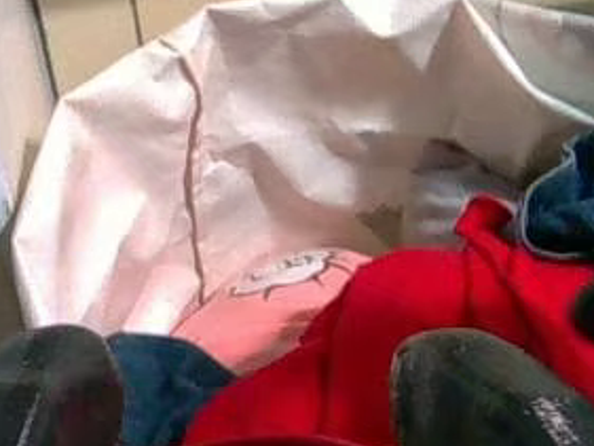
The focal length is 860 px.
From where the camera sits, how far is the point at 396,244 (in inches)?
23.56

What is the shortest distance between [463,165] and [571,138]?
0.093 metres

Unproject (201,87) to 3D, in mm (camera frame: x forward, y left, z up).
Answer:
(479, 54, 74)

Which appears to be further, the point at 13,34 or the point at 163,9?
the point at 163,9

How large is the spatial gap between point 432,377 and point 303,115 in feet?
1.487

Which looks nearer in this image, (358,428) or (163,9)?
(358,428)

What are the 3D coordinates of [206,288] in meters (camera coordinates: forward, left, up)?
(0.566, 0.061, -0.045)

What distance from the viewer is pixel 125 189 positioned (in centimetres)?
45.8

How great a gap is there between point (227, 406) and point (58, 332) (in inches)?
9.45

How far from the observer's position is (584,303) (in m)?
0.248

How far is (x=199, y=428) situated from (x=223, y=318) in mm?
183

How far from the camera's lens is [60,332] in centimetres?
9.8

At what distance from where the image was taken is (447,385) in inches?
3.55

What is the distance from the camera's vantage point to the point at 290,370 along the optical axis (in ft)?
1.125

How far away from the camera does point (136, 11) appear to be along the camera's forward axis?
1.835 ft

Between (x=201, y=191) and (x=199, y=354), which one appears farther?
(x=201, y=191)

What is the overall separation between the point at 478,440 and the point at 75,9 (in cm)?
52.0

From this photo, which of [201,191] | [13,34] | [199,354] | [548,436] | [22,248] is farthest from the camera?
[201,191]

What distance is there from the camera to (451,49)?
0.519m

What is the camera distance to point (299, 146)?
0.552 meters

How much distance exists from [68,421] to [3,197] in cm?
28.7

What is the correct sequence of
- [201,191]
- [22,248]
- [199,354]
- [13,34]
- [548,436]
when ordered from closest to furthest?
[548,436] → [22,248] → [199,354] → [13,34] → [201,191]

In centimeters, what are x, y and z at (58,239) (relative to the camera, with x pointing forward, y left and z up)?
(36.0, 10.3, -0.8)
